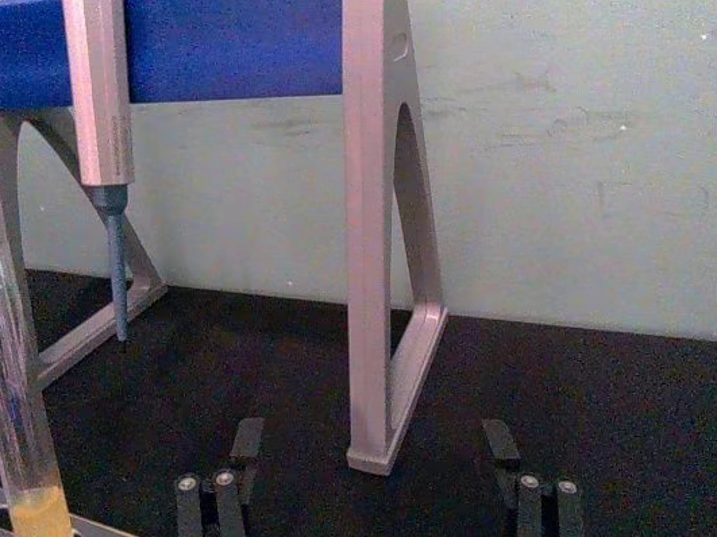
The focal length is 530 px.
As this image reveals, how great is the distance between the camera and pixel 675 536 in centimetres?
25.4

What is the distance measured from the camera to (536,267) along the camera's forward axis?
0.405 meters

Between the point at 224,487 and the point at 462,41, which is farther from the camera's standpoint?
the point at 462,41

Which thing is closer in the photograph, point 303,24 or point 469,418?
point 303,24

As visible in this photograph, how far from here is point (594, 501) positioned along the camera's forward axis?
274 mm

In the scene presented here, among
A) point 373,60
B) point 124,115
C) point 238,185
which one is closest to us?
point 373,60

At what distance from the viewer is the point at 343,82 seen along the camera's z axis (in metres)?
0.254

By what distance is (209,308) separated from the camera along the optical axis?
48.7 centimetres

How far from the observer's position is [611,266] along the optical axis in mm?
388

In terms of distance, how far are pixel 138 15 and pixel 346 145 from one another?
0.474 feet

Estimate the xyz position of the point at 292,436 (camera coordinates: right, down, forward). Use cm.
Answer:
(-4.2, 10.6, 33.5)

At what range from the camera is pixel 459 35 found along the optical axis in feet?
1.152

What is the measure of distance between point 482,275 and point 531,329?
0.055 meters

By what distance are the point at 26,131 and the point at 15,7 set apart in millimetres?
230

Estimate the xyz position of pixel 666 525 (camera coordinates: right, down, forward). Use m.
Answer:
(0.150, 0.125, 0.259)

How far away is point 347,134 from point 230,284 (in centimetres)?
29.6

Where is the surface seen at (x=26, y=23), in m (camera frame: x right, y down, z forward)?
(-0.207, -0.153, 0.323)

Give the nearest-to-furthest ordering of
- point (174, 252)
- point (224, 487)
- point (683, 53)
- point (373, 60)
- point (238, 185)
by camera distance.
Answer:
point (224, 487), point (373, 60), point (683, 53), point (238, 185), point (174, 252)

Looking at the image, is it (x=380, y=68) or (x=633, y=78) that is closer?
(x=380, y=68)

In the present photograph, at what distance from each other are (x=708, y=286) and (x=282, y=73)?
32.0cm

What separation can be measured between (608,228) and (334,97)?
220 millimetres

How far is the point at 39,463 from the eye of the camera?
20.2 centimetres

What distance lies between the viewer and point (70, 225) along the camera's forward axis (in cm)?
55.8
